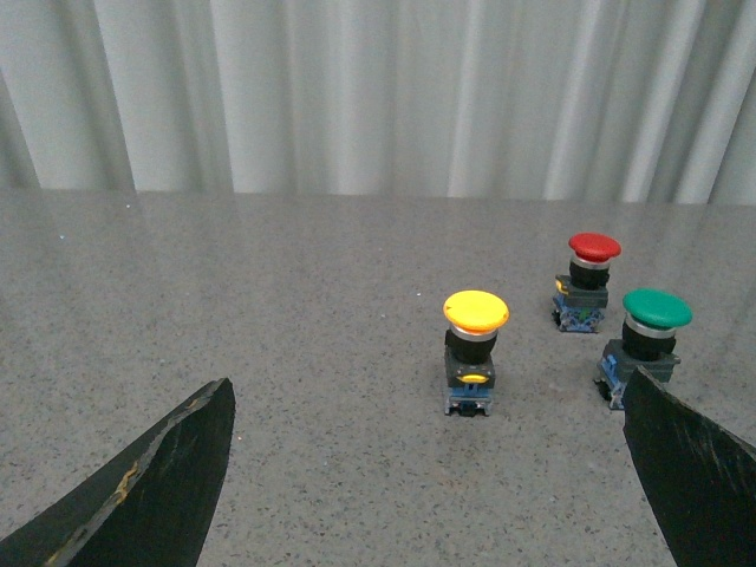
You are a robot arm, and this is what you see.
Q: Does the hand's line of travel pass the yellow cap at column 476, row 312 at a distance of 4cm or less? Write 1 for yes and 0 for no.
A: 0
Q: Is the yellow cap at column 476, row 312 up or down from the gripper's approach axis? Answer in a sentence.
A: It's down.
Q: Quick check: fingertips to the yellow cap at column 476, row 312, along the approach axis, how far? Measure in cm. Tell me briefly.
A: Looks like 16cm.
